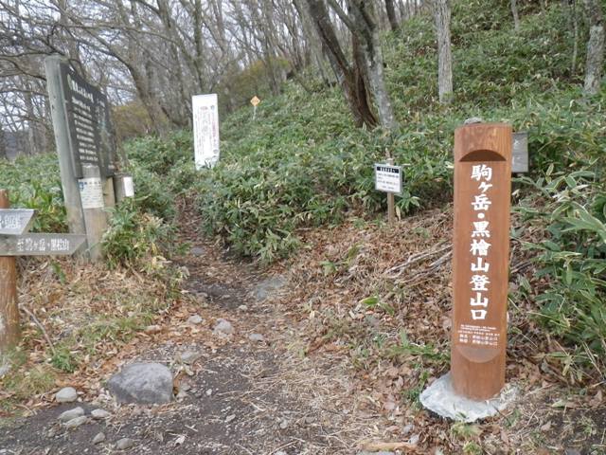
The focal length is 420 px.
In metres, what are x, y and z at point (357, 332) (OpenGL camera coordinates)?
(0.47, -0.91, -3.62)

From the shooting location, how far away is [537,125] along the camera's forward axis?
14.1 feet

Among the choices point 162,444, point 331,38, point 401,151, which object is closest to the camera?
point 162,444

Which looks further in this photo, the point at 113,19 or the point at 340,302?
the point at 113,19

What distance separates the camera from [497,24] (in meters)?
12.1

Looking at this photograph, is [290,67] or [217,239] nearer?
[217,239]

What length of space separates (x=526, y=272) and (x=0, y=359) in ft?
13.4

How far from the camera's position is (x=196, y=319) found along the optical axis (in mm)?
4207

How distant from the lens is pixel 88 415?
2.90 metres

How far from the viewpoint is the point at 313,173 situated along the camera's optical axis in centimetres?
594

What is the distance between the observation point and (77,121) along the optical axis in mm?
4141

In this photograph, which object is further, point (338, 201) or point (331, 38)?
point (331, 38)

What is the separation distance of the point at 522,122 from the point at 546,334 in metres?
2.69

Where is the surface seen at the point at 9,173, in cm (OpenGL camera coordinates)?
(-497, 91, -707)

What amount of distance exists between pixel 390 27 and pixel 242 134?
331 inches

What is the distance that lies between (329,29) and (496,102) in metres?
3.69

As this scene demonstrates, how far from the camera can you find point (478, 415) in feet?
8.06

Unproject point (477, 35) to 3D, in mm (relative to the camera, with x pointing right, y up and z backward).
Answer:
(4969, 5453, -11867)

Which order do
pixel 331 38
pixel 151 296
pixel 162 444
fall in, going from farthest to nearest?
pixel 331 38 > pixel 151 296 > pixel 162 444

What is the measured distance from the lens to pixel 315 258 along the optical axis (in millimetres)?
5059

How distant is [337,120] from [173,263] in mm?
5211

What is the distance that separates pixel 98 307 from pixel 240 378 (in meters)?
1.56

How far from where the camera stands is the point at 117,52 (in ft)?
37.4
